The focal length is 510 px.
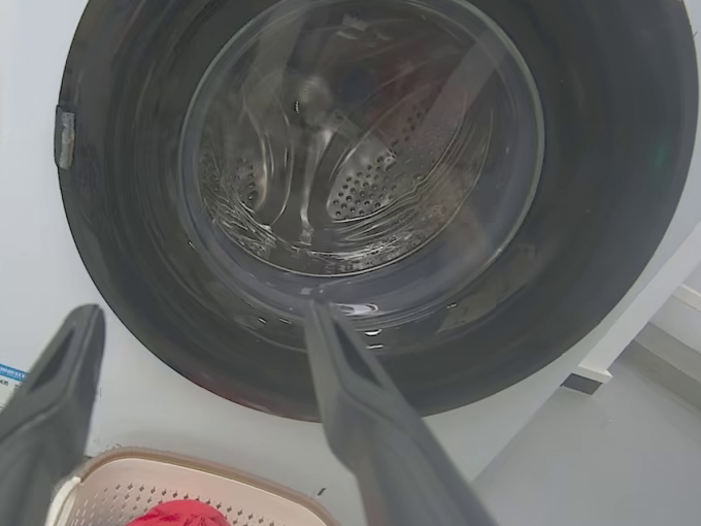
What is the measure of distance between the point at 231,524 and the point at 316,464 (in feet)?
0.414

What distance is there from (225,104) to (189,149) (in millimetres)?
51

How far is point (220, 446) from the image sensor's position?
59.4 centimetres

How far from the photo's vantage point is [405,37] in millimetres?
427

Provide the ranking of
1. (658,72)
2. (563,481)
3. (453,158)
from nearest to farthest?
1. (658,72)
2. (453,158)
3. (563,481)

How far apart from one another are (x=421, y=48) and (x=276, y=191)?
173mm

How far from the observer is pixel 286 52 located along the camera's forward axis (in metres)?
0.423

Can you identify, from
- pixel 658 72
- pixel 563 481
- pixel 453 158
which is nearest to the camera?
pixel 658 72

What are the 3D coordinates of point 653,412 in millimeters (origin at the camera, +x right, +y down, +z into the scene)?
(775, 393, 1498)

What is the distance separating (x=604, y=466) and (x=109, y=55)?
1.222m

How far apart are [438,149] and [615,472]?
0.986m

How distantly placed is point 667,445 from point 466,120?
4.096ft

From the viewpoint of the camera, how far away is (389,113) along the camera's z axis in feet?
1.537

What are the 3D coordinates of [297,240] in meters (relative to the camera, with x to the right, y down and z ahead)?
(-0.055, -0.023, 0.520)

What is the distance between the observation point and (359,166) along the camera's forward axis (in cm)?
49.2

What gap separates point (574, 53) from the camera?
0.405m

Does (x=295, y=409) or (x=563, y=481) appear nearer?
(x=295, y=409)

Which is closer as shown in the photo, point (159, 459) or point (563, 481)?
point (159, 459)

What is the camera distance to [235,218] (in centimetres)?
49.2

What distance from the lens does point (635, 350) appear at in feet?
5.756

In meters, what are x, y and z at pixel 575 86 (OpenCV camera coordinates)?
(0.160, -0.129, 0.418)

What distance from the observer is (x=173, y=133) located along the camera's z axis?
0.420 metres
